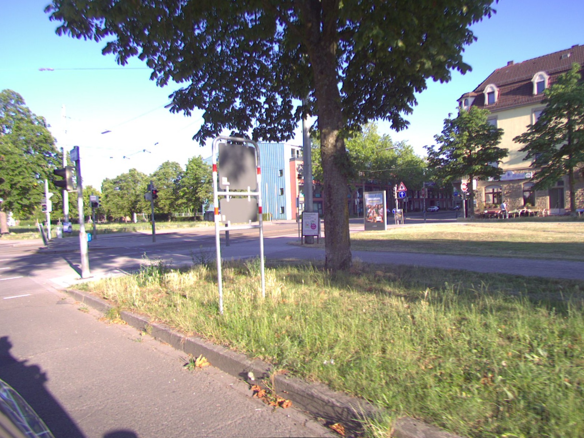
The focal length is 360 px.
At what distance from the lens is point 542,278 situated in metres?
6.03

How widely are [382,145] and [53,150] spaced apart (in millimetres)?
50853

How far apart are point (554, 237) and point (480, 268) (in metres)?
8.55

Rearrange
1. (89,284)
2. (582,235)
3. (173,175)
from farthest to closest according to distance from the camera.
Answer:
(173,175) > (582,235) > (89,284)

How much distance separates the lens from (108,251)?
58.2ft

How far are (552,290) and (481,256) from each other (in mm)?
4011

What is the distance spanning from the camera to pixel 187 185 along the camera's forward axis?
188 ft

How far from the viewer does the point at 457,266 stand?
25.3 ft

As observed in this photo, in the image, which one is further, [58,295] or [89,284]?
[89,284]

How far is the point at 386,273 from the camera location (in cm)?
699

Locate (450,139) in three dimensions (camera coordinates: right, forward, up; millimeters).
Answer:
(12178, 27445, 5912)

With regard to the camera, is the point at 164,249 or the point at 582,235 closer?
the point at 582,235

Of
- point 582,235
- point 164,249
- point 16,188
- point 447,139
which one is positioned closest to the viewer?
point 582,235

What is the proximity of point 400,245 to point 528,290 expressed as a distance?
7630mm

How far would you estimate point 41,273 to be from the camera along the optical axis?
1134 centimetres

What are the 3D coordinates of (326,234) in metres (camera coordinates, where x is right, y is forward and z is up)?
(0.65, 6.77, -0.29)

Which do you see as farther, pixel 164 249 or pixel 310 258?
pixel 164 249

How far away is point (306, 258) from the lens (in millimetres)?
10388

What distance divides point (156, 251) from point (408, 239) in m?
11.3

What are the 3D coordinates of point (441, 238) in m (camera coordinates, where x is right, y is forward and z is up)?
(6.39, 15.31, -0.79)

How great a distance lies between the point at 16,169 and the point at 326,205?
3483 centimetres

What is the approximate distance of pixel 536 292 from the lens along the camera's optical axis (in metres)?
5.20

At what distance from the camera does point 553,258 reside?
805 centimetres
